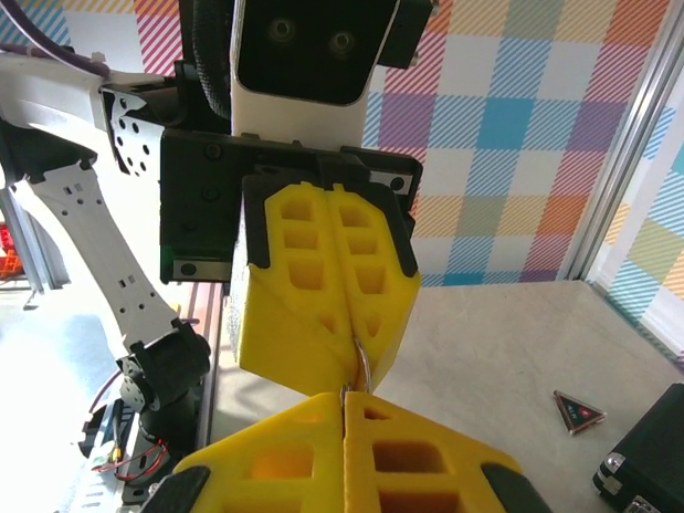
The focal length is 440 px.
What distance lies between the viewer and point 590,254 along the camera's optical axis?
2.932ft

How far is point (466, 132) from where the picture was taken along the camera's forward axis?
72.8 centimetres

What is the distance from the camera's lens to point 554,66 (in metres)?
0.694

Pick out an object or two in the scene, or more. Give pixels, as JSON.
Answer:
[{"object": "thin silver oval metal keyring", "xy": [361, 363]}]

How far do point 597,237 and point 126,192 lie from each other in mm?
877

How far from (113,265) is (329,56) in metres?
0.384

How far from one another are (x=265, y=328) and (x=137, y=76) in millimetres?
271

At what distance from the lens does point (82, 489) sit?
0.459 m

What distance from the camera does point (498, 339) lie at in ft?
2.334

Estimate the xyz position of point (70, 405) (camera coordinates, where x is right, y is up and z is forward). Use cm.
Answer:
(-34.7, -19.0, 54.5)

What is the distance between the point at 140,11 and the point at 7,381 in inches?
20.53

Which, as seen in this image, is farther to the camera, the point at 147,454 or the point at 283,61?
the point at 147,454

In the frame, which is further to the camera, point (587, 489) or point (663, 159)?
point (663, 159)

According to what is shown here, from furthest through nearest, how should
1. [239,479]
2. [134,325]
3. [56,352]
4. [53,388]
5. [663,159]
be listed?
[663,159]
[56,352]
[53,388]
[134,325]
[239,479]

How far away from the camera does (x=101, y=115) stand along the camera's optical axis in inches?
11.09

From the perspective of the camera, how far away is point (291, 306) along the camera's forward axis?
0.107m

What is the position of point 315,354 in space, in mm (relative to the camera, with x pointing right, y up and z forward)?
(-7, -24, 106)

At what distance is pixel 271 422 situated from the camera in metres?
0.078
